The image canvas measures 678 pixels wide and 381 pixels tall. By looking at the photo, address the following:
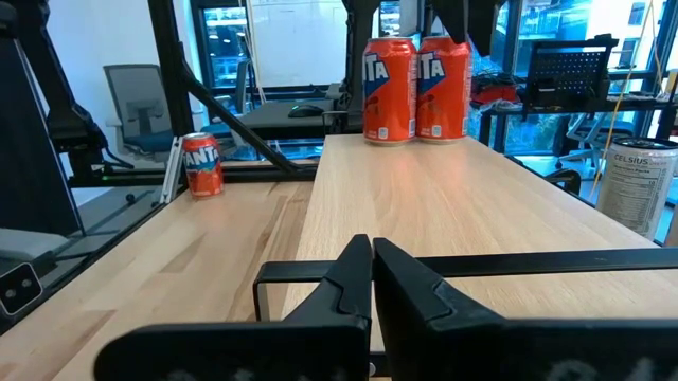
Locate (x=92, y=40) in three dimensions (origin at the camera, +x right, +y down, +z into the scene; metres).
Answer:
(-1.755, -1.047, 2.354)

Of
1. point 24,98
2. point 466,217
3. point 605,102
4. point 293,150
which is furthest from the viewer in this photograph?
point 605,102

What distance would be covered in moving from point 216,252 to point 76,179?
55.2 centimetres

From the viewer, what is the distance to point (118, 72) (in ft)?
7.87

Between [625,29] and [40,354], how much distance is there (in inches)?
159.56

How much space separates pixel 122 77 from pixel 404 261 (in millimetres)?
2954

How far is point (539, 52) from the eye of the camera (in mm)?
1833

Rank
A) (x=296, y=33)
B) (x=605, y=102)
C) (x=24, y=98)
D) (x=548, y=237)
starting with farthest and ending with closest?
(x=296, y=33)
(x=605, y=102)
(x=24, y=98)
(x=548, y=237)

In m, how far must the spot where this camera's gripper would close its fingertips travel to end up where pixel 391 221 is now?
0.12

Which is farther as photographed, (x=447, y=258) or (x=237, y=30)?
(x=237, y=30)

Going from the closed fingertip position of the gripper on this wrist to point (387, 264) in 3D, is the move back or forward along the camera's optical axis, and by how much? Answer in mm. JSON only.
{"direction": "back", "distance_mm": 26}

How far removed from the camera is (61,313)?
36.8 cm

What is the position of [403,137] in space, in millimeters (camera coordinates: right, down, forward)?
(70, -66, 417)

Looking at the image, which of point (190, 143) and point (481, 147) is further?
point (190, 143)

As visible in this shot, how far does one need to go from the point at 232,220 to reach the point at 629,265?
53.4 centimetres

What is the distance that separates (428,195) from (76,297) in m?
0.41

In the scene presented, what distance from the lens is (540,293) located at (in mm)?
147

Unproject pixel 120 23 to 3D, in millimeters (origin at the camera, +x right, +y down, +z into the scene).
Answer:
(-1688, -1257, 2541)

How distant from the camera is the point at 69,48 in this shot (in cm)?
220.6

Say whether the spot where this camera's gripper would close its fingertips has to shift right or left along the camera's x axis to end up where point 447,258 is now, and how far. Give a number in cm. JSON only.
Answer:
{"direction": "right", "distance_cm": 4.1}

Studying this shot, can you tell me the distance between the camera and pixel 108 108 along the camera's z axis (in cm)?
246.5

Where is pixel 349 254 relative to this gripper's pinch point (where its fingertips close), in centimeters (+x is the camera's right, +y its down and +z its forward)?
(-1.0, -0.2, -2.1)

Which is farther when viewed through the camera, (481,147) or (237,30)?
(237,30)

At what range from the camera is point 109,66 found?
92.70 inches

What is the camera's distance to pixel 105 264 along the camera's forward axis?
0.46 m

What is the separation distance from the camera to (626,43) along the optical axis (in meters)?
2.93

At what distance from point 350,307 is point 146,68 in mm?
3034
